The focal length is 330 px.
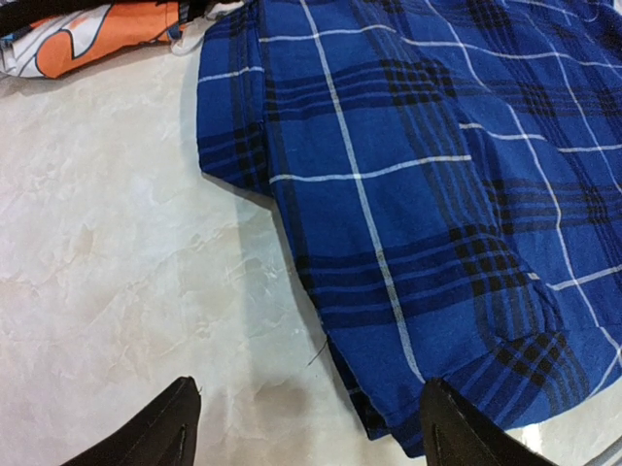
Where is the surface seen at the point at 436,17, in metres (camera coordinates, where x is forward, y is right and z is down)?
(0.245, 0.117, -0.192)

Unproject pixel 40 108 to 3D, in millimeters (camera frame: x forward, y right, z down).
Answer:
(205, -230, -102)

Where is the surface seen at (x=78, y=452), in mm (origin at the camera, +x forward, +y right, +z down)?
(135, -141, 138)

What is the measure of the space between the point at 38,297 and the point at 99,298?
0.05 meters

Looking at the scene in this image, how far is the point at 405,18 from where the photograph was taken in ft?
0.79

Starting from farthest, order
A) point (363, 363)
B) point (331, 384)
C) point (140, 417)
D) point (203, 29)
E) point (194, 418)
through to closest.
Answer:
point (203, 29)
point (331, 384)
point (363, 363)
point (194, 418)
point (140, 417)

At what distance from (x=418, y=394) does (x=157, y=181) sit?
189 millimetres

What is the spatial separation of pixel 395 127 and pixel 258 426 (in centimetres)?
18.6

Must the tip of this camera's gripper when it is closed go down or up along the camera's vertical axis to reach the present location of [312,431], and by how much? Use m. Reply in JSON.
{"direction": "down", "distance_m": 0.056}

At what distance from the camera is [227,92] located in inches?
7.56

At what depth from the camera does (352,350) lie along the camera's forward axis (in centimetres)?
14.4

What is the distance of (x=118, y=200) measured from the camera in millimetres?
186

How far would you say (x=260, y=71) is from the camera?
7.93 inches

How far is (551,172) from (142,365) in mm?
286

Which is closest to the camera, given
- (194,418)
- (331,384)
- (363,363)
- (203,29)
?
(194,418)

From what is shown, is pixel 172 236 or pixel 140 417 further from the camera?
pixel 172 236

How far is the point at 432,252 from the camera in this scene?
0.513 ft

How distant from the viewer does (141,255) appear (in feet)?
0.58

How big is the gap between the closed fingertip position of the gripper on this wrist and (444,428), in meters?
0.04

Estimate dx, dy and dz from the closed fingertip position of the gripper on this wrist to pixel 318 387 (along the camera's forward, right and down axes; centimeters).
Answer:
(6.9, 0.5, 3.2)

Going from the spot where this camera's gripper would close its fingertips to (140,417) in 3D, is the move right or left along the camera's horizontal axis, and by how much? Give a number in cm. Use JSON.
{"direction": "left", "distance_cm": 4.2}

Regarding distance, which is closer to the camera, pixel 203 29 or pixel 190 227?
pixel 190 227

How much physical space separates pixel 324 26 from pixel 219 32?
0.08 m

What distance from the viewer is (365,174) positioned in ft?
0.58

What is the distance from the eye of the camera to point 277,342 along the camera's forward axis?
6.59 inches

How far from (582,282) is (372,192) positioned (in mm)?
150

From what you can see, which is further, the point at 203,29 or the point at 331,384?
the point at 203,29
